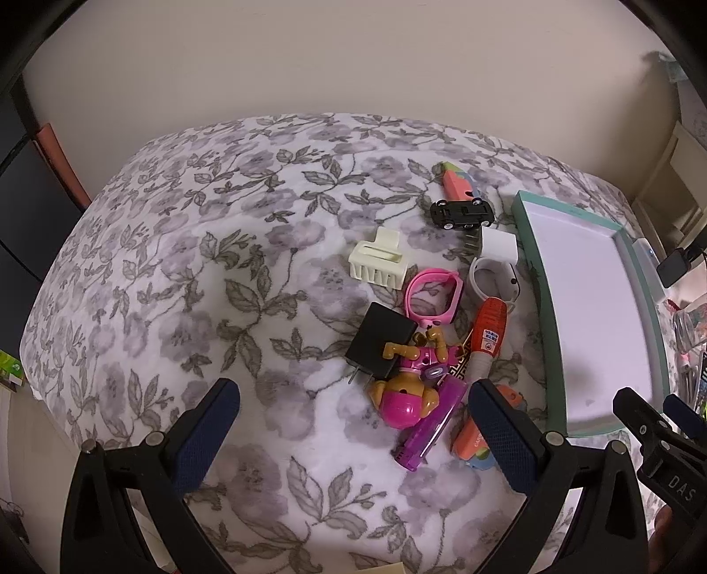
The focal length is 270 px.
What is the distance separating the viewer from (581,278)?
0.251 m

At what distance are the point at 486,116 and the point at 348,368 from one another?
0.517 meters

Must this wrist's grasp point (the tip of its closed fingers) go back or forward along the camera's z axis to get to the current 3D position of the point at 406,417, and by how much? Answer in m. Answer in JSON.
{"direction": "forward", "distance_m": 0.042}

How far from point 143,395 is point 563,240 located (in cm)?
54.2

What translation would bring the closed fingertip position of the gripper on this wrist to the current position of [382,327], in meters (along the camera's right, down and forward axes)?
(0.024, -0.016, 0.080)

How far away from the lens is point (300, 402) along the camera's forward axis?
0.696ft

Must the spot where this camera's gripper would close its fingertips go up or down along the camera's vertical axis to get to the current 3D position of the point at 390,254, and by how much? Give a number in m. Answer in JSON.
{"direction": "up", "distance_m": 0.081}

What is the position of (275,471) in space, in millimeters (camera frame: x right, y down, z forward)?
(-63, 137, 184)

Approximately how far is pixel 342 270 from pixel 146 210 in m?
0.378

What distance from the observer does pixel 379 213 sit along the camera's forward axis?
0.306m

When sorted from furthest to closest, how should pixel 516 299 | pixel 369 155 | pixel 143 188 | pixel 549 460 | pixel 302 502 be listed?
pixel 143 188, pixel 369 155, pixel 516 299, pixel 302 502, pixel 549 460

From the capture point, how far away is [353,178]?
33.9 centimetres

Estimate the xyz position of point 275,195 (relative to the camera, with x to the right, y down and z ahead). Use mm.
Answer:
(-103, -144, 332)

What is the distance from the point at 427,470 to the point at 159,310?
0.320 meters

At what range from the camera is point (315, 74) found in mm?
392

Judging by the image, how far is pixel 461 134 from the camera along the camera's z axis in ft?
1.302

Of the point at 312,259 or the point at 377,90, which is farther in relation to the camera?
the point at 377,90

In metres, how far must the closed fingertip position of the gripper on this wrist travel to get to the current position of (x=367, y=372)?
0.085

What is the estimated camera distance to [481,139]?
1.291ft

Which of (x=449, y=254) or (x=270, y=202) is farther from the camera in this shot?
(x=270, y=202)

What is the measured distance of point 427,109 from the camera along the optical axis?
16.16 inches

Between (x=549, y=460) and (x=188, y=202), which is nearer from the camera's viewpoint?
(x=549, y=460)

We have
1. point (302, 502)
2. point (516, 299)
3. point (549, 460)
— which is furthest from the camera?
point (516, 299)

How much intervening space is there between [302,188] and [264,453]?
312mm

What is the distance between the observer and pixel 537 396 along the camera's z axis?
19.9 cm

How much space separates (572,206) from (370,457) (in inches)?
15.91

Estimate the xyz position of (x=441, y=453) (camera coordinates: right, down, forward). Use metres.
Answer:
(0.072, 0.121, 0.187)
